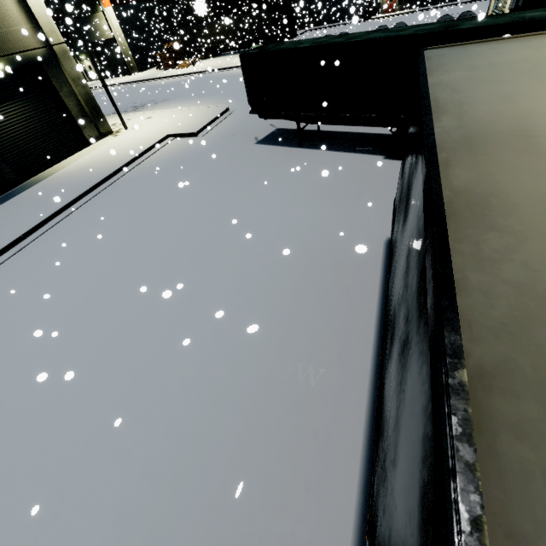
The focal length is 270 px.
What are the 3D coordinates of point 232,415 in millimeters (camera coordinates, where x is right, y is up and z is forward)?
(-718, -2516, 4836)

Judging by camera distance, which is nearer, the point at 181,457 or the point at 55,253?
the point at 181,457

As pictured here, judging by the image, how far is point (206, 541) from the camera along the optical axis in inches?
147

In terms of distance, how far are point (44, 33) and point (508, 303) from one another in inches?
905

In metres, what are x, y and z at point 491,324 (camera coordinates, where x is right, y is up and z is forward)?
(0.85, -0.20, 1.06)

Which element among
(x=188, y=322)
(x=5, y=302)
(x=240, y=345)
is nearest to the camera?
(x=240, y=345)

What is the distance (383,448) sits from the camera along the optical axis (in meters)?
2.49

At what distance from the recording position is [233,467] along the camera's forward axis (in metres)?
4.27

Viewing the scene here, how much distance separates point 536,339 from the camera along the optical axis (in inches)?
39.1

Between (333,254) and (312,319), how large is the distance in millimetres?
2141

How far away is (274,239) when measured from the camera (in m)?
8.17

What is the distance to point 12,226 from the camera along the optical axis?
11.1m

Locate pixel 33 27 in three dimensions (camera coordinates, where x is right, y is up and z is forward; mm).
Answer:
(-12594, 12908, 14367)

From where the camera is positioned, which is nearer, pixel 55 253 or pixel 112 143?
pixel 55 253

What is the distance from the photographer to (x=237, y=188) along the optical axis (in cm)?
1081

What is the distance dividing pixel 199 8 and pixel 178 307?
561cm

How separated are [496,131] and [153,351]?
653 centimetres

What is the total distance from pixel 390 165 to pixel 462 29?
12.7 ft

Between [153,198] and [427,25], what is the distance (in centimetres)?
1144

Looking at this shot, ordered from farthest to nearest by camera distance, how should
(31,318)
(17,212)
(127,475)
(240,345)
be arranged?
(17,212), (31,318), (240,345), (127,475)

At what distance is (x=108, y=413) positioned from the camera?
523 centimetres

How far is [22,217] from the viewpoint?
1158 centimetres

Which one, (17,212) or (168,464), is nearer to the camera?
(168,464)
